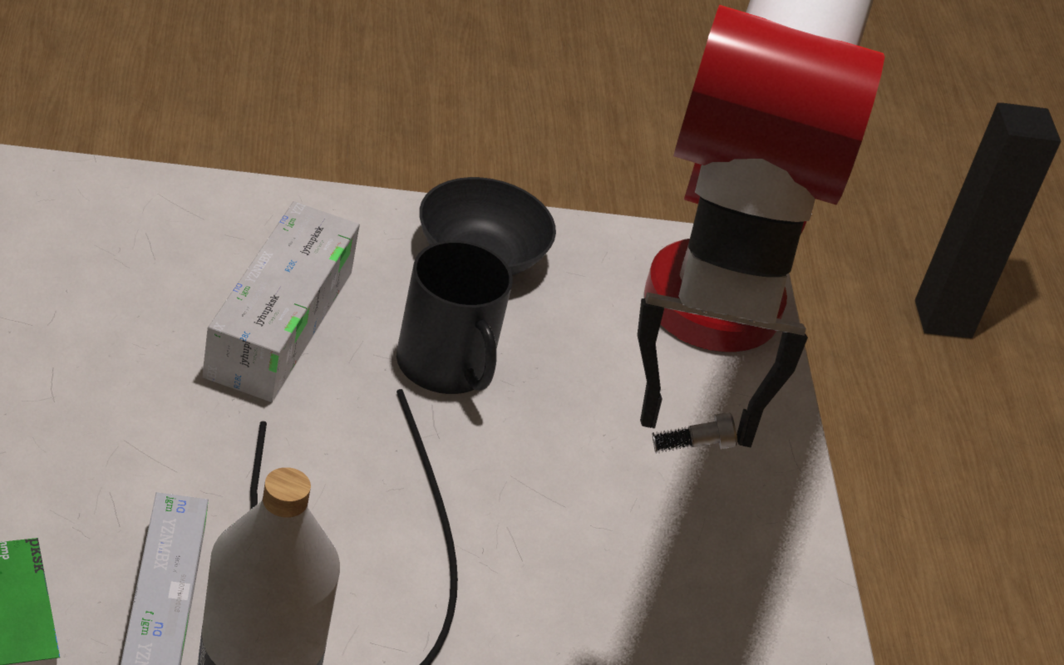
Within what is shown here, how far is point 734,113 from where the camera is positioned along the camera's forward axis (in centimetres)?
132.4

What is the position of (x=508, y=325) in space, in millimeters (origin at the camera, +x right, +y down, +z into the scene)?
(-23, -7, 1955)

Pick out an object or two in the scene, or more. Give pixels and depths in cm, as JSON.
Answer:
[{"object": "bolt", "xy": [699, 435], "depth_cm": 142.3}, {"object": "bottle", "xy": [271, 582], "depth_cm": 134.2}]

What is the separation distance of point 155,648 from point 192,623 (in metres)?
0.073

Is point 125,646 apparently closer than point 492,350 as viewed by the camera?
Yes

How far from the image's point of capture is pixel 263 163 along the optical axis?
10.736ft

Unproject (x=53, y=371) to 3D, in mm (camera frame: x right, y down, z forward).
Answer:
(-424, 35, 1797)

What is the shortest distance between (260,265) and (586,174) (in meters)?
1.603

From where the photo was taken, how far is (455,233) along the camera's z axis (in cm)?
203.5

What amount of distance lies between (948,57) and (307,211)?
2.257 metres

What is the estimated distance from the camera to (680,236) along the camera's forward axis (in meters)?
2.107

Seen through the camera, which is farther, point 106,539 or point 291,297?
point 291,297

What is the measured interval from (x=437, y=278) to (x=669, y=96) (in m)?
1.810

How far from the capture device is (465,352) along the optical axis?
1836 mm

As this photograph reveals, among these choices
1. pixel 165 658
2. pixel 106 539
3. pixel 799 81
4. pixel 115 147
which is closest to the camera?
pixel 799 81

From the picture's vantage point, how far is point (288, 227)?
1.904 metres

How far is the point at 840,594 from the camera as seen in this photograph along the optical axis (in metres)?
1.776

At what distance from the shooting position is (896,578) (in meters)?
2.853
